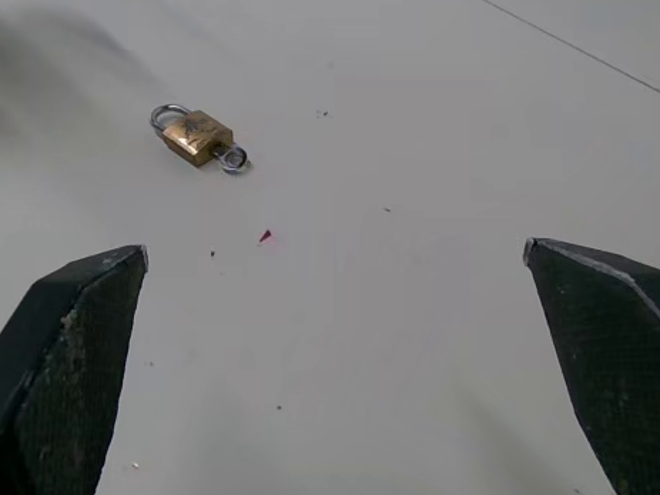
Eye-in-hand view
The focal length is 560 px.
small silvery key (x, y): <234, 160>
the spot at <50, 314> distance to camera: 6.8 centimeters
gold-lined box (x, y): Not in frame
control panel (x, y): Not in this picture
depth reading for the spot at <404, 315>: 19.8 centimeters
